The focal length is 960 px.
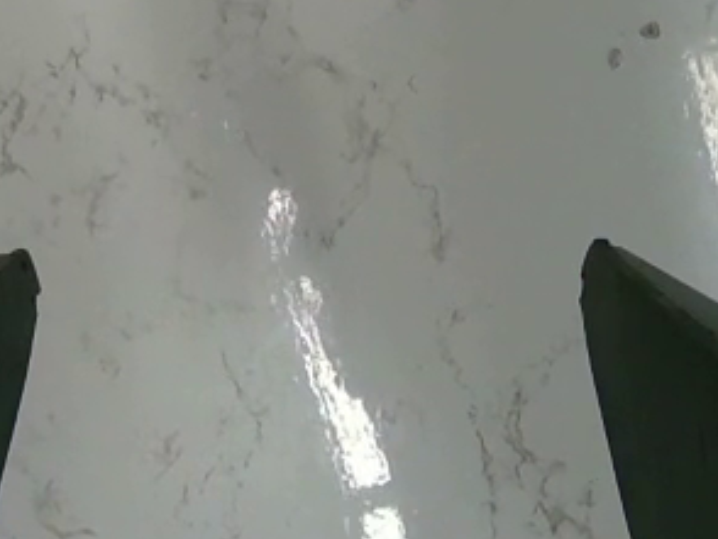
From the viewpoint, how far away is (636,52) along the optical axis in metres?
0.259

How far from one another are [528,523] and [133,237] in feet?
0.459

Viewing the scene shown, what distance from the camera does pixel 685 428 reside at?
0.371ft

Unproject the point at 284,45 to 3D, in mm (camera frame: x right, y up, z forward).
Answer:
(-21, 63, 261)

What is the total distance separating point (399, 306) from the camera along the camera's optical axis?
0.275m

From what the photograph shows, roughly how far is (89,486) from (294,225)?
10.0cm

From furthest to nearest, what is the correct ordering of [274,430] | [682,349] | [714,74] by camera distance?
[274,430]
[714,74]
[682,349]

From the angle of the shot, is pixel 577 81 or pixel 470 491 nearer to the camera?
pixel 577 81

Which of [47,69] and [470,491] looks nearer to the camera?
[47,69]

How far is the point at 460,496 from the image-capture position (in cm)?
28.6

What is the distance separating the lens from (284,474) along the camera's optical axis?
0.939ft

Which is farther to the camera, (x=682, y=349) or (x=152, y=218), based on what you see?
(x=152, y=218)

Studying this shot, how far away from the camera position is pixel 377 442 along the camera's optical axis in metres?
0.283

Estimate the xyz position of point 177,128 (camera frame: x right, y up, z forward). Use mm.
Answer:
(-51, 40, 266)

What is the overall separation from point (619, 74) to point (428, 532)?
0.464 feet

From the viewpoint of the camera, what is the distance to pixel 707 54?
259 millimetres

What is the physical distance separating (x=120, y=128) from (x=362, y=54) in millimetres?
71

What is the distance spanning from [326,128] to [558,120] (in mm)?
64

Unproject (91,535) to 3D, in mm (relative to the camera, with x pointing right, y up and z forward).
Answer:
(-80, -78, 291)

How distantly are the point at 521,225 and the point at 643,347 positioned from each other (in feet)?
0.482

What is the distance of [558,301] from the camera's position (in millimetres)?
274

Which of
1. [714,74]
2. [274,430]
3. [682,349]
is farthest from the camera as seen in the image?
[274,430]

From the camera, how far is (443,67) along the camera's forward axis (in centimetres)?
26.1
